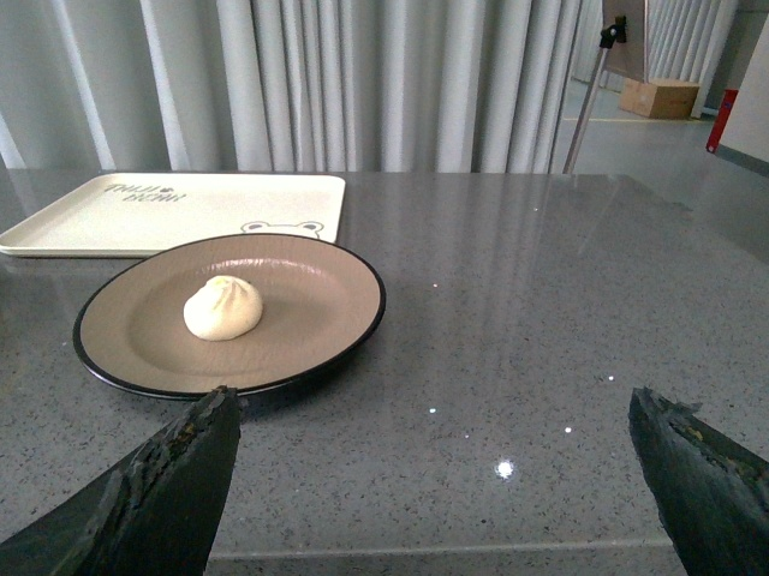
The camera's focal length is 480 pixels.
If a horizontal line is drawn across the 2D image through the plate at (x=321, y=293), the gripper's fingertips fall below it.
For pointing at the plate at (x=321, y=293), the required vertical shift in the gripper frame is down.
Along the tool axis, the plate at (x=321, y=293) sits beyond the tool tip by 0.28 meters.
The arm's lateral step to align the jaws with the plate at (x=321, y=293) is 0.06 meters to the left.
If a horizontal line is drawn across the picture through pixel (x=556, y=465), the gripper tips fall above it.
